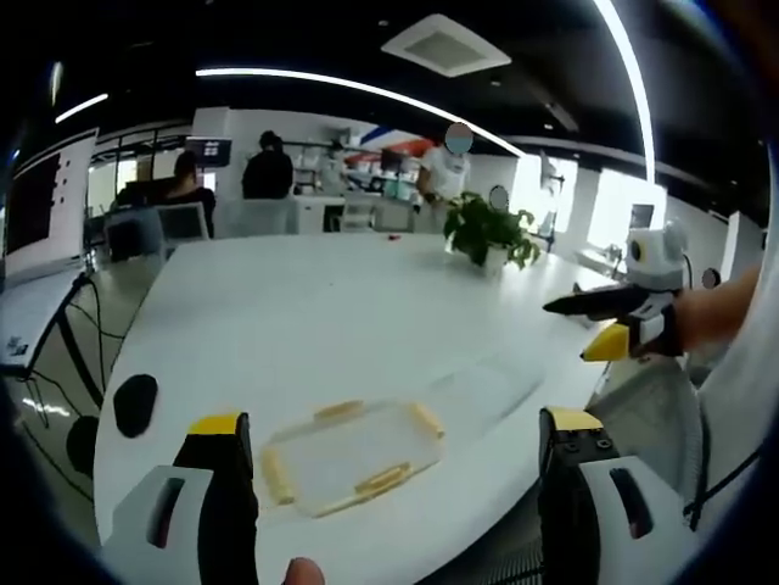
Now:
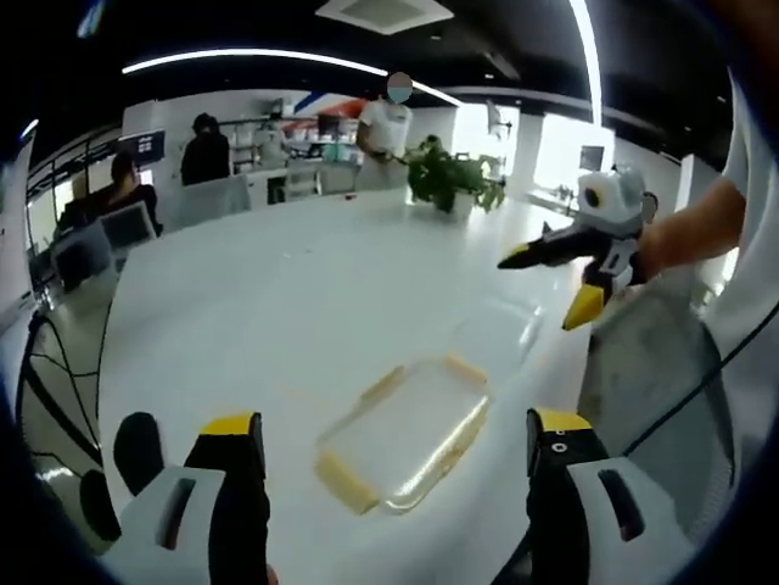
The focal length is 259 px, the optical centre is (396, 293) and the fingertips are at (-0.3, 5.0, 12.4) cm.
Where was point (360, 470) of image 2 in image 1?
[290, 473]
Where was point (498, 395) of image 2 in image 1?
[447, 453]
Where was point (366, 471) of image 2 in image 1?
[295, 476]
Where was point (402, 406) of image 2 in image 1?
[350, 435]
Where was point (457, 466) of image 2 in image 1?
[377, 499]
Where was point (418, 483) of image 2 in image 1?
[333, 500]
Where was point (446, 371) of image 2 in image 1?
[406, 416]
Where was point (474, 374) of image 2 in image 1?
[431, 427]
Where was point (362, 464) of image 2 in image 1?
[295, 469]
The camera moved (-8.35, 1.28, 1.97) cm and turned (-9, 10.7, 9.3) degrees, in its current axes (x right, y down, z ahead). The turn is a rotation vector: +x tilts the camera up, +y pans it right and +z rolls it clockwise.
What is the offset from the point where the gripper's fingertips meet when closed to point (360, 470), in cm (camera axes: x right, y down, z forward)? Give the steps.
In image 1: (290, 473)
Lens distortion: too large to triangulate
Depth ≈ 18.5 cm
Right of the camera ≈ -3.1 cm
Down from the camera ≈ 15.3 cm
Offset = (right, down, depth) - fingertips = (-3.1, 15.3, 18.5) - (-0.3, 5.0, 12.4) = (-2.8, 10.3, 6.1) cm
Would closing now pinch that exact spot? no
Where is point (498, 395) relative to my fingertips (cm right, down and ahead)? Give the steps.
In image 1: (447, 453)
Lens distortion: noticeable, but triangulation still works here
Without the rotation = (447, 453) rotated by (9, -10.7, -9.3) degrees = (416, 393)
Parallax in x = 416 - 498 = -82 px
Pixels from centre = 416 - 396 = 20 px
Depth = (focal length × move right - pixels from centre × move ahead) / parallax = (259 × (-8.35) - 20 × 1.97) / (-82) = (-2162.65 - 39.4) / (-82) = -2202.05 / (-82) = 26.9 cm
Right of the camera ≈ 11.9 cm
Down from the camera ≈ 11.8 cm
Offset = (right, down, depth) - fingertips = (11.9, 11.8, 26.9) - (-0.3, 5.0, 12.4) = (12.2, 6.8, 14.5) cm
Would closing now pinch that exact spot? no
